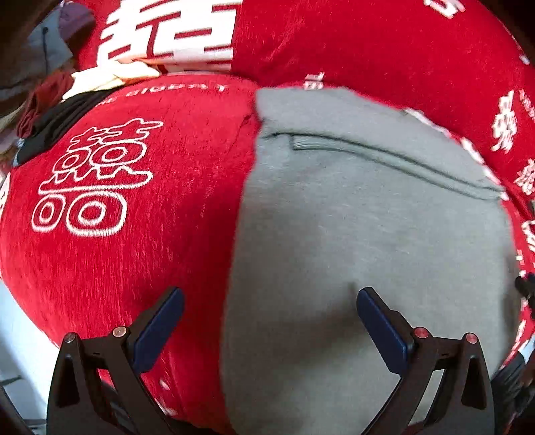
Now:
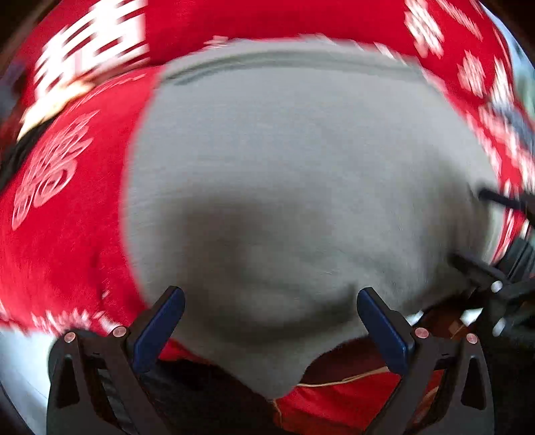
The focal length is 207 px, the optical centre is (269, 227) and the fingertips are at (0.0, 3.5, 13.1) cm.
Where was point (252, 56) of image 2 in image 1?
[367, 146]
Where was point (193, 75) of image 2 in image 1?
[303, 143]
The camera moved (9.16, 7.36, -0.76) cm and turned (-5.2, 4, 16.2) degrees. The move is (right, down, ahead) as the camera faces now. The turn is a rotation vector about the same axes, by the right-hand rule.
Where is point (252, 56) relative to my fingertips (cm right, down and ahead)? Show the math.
Match in image 1: (367, 146)
Lens distortion: too large to triangulate
Depth ≈ 16.8 cm
Right of the camera ≈ -1.8 cm
Down from the camera ≈ -18.7 cm
Offset = (right, down, depth) − fingertips = (-1.8, -18.7, 16.8) − (0.0, 3.5, 13.1) = (-1.8, -22.2, 3.7) cm
If I closed now, would that point be between the fingertips? no
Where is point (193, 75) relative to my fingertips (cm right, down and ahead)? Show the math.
Match in image 1: (303, 143)
Lens distortion: too large to triangulate
Depth ≈ 16.2 cm
Right of the camera ≈ -7.9 cm
Down from the camera ≈ -16.0 cm
Offset = (right, down, depth) − fingertips = (-7.9, -16.0, 16.2) − (0.0, 3.5, 13.1) = (-7.9, -19.5, 3.1) cm
If I closed now, would that point be between the fingertips? no
